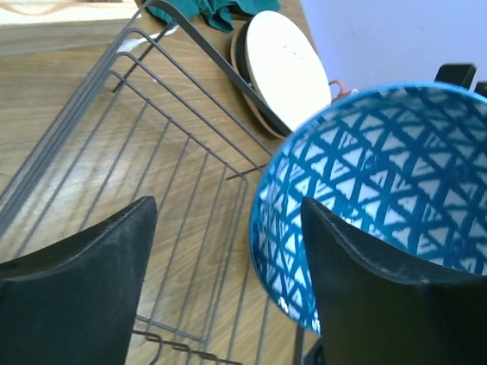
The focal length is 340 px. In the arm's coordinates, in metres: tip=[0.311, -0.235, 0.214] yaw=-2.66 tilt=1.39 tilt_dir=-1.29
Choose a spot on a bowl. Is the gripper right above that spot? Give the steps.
Bowl: at (410, 160)
Spot straight below the gripper: (227, 205)
Gap right in the picture ≈ 0.067 m
Gap up in the picture ≈ 0.024 m
Picture right, in the arm's axes = (cos(yaw), sin(yaw)) = (cos(-2.66), sin(-2.66)) = (-0.886, -0.463)
Picture up, in the arm's axes = (-sin(yaw), cos(yaw)) = (0.463, -0.886)
Move = gap right · picture right + gap up · picture up = 0.067 · (-0.886, -0.463) + 0.024 · (0.463, -0.886) = (-0.048, -0.052) m
Target = tip + move = (0.311, -0.235) + (-0.048, -0.052) = (0.263, -0.287) m
Length of the move = √((-0.048)² + (-0.052)²) = 0.071 m
Lined up (within 0.02 m)? 0.071 ≥ 0.02, so no
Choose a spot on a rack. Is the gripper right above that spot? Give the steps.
Rack: at (206, 311)
Spot straight below the gripper: (227, 205)
Gap right in the picture ≈ 0.162 m, after correcting for the viewing angle (in raw pixels, the point is left of the landing spot)
Gap up in the picture ≈ -0.040 m
Picture right, in the arm's axes = (cos(yaw), sin(yaw)) = (cos(-2.66), sin(-2.66)) = (-0.886, -0.463)
Picture up, in the arm's axes = (-sin(yaw), cos(yaw)) = (0.463, -0.886)
Move = gap right · picture right + gap up · picture up = 0.162 · (-0.886, -0.463) + (-0.040) · (0.463, -0.886) = (-0.162, -0.040) m
Target = tip + move = (0.311, -0.235) + (-0.162, -0.040) = (0.149, -0.275) m
Length of the move = √((-0.162)² + (-0.040)²) = 0.167 m
Lined up (within 0.02 m)? 0.167 ≥ 0.02, so no
